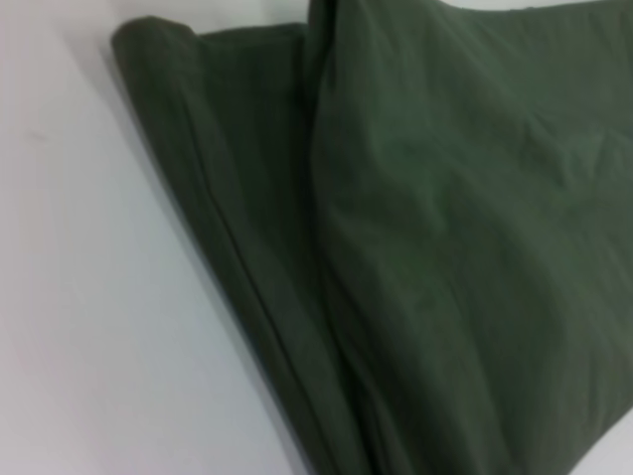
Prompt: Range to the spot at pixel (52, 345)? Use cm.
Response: 16.3 cm.

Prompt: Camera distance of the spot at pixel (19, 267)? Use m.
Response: 0.166 m.

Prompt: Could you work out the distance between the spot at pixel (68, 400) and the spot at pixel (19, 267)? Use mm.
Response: 38 mm.

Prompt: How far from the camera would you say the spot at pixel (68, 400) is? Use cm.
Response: 16.0 cm.

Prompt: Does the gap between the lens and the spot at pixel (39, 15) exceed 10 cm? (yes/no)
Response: Yes.

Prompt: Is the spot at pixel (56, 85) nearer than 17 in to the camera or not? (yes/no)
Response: Yes.

